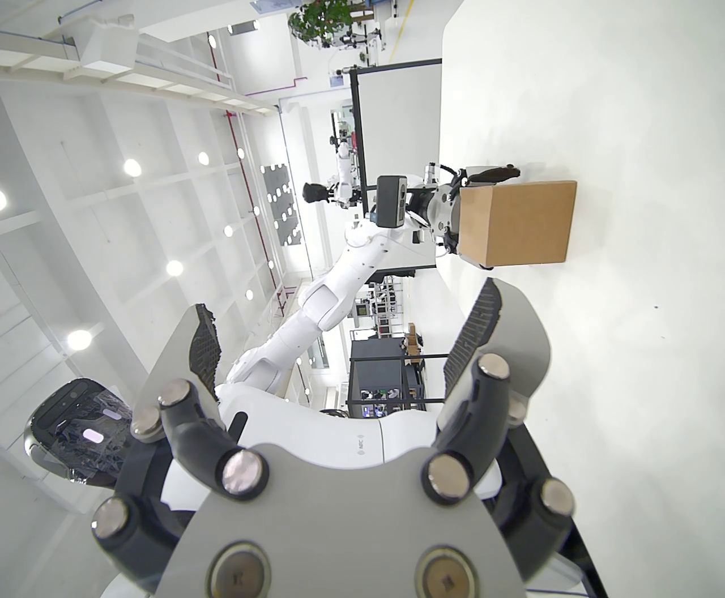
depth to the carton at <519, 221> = 0.3 m
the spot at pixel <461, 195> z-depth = 0.3 m
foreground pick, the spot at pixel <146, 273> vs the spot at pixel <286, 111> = the spot at pixel <146, 273>
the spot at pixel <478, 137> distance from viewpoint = 0.5 m
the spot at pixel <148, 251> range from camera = 3.9 m
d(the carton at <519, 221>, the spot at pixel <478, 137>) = 0.3 m
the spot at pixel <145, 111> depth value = 4.0 m
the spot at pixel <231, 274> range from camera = 5.9 m
